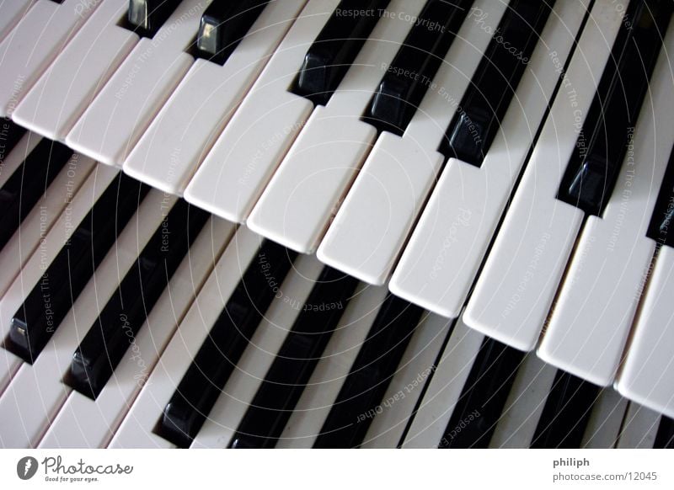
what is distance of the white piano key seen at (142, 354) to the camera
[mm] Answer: It's 321 mm away.
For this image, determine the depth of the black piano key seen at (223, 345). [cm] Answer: I'd say 32.0 cm.
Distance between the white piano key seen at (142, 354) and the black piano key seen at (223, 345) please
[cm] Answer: Estimated: 2.9 cm.
